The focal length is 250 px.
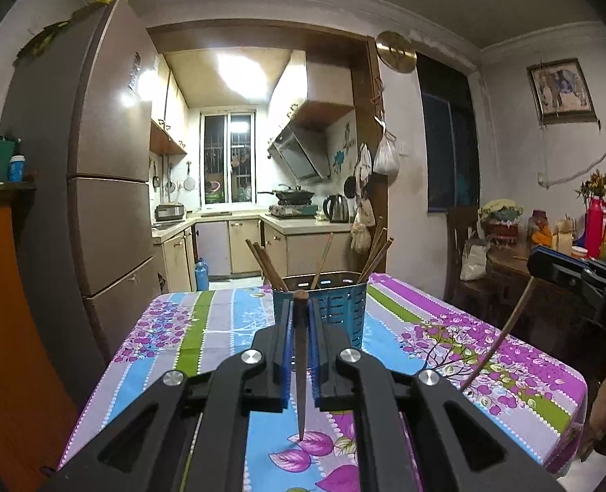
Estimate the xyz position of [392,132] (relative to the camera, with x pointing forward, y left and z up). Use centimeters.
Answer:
(140.1, -56.4, 71.3)

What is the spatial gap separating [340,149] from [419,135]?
71.2cm

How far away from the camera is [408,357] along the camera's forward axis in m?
0.376

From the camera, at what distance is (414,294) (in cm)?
65.4

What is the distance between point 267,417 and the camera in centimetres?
26.9

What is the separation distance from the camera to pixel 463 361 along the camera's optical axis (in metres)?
0.335

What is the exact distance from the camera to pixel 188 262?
2168 mm

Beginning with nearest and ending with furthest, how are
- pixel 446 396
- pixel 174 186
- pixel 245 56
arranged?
pixel 446 396
pixel 245 56
pixel 174 186

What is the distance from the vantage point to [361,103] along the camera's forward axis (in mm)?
1486

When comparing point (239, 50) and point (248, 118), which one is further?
point (248, 118)

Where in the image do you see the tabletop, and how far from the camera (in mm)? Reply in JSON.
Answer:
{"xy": [218, 325], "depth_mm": 520}

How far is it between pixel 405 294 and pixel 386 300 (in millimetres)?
74

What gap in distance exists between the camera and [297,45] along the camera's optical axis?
1.328 metres

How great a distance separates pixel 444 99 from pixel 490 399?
217.9 cm

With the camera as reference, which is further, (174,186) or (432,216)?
(174,186)

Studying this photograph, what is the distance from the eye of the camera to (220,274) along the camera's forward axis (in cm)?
298.6

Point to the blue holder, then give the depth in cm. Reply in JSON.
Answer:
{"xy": [341, 304], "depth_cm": 36.6}

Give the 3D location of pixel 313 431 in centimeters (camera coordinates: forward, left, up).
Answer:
(24.6, -1.4, -22.4)

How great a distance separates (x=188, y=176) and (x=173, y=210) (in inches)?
24.11
